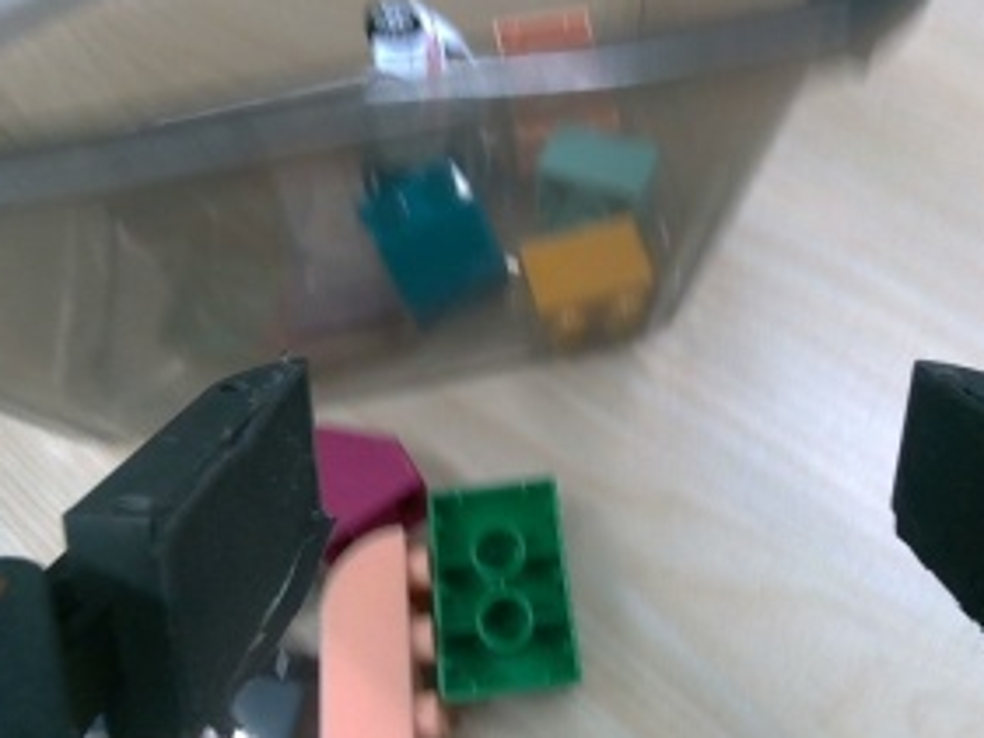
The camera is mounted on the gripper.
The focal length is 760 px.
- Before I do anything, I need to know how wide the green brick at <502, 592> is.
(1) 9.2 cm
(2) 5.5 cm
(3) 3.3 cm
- 3
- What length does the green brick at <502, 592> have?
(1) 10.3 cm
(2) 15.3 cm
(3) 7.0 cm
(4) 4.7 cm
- 4
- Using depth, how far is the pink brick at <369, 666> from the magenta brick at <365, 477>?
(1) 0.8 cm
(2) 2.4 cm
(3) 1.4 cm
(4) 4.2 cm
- 4
